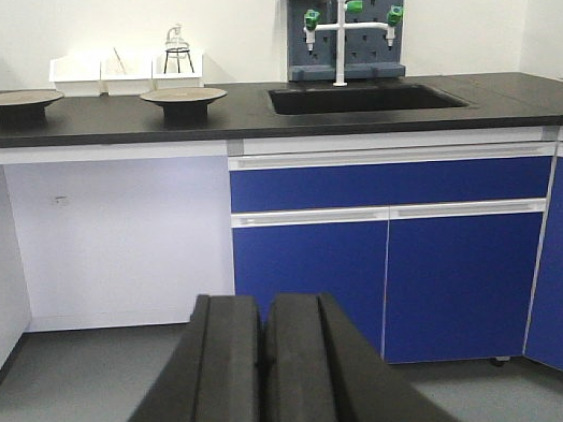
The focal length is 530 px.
Not the pixel distance, the real one: how far is the point at (237, 95) from the point at (128, 82)? No need to be exact. Use a full sentence. -> The point at (237, 95) and the point at (128, 82) sit about 0.4 m from each other.
depth from camera for the point at (110, 176)
No need to be exact. Use a full sentence. -> The camera's distance to the point at (110, 176) comes out to 1.6 m.
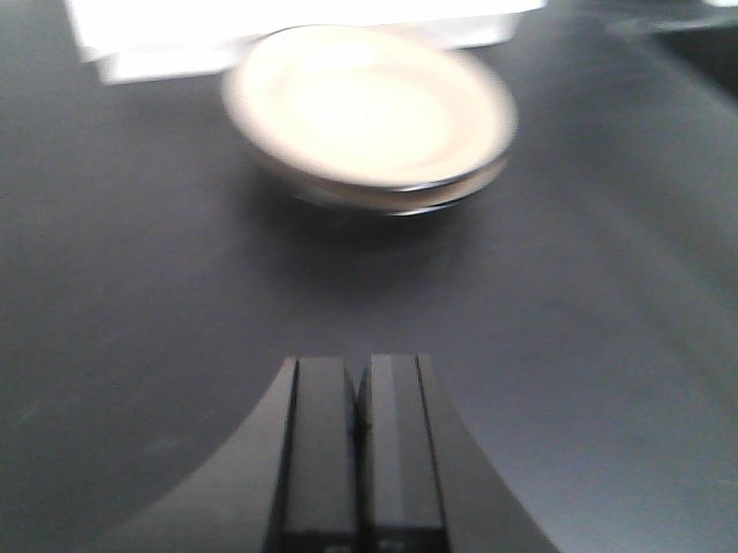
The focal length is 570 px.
depth from camera for the point at (442, 67)
No need to be exact. Use a full sentence. -> The camera's distance to the point at (442, 67) comes out to 0.5 m.
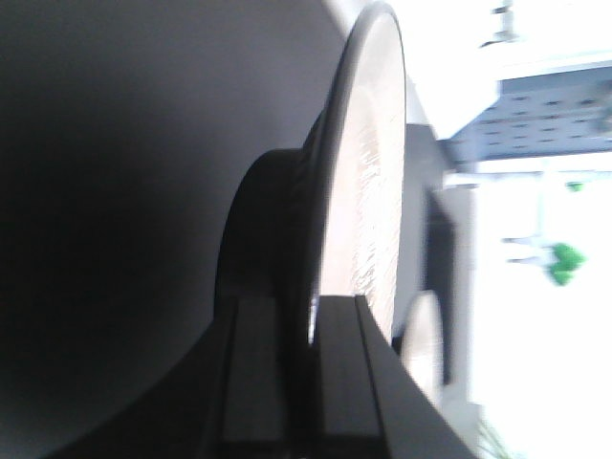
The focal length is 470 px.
depth from camera for the point at (85, 310)
No need to be exact. Use a full sentence. -> The camera's distance to the point at (85, 310) comes out to 0.2 m.
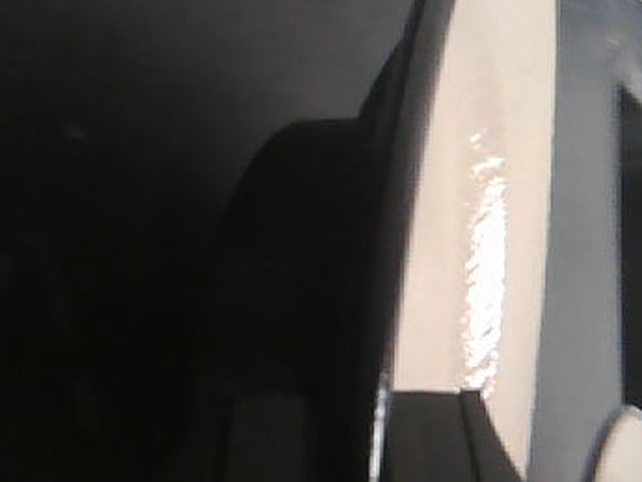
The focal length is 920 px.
depth from camera for the point at (464, 73)
No need to be exact. Use a full sentence. -> The camera's distance to the point at (464, 73) comes out to 0.2 m.
